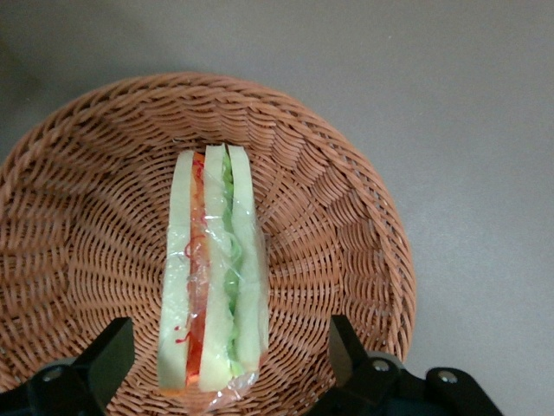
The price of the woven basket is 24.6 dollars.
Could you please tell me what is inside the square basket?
The basket is actually round, and it holds a wrapped sandwich.
Give me the depth of the reddish-brown wicker basket seen at (x=346, y=216). Tell me briefly.
Somewhere near 23.0 cm.
Measure the straight-line distance from the sandwich seen at (x=212, y=276) to the reddish-brown wicker basket seen at (x=346, y=216). Tell me briefly.
Looks like 10.8 cm.
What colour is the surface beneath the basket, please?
Grey
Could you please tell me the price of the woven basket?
The woven basket's price is 24.6 dollars.
distance camera the surface at (x=138, y=191)
Tell me briefly.
About 25.0 cm.
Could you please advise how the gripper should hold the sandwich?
Gently, without squeezing it
